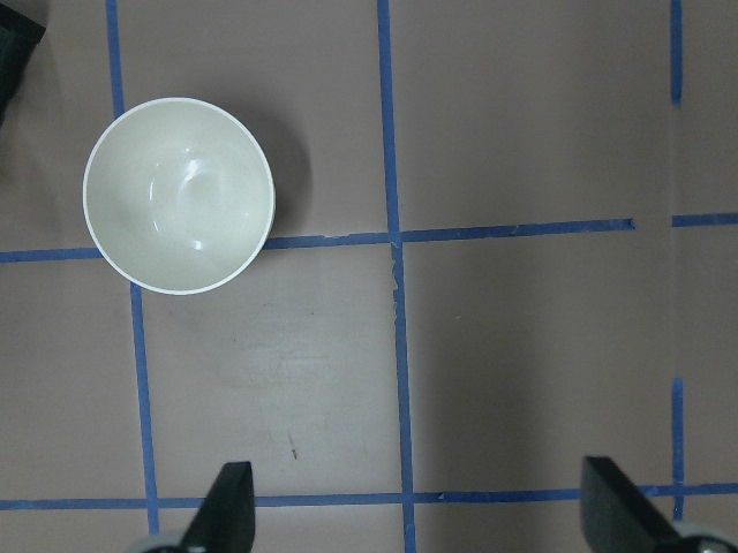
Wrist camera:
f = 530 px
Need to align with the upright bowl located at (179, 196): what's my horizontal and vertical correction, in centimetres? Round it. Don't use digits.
Left: eighteen centimetres, up: ten centimetres.
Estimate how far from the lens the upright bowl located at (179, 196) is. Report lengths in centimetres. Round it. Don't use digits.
Forty-seven centimetres.
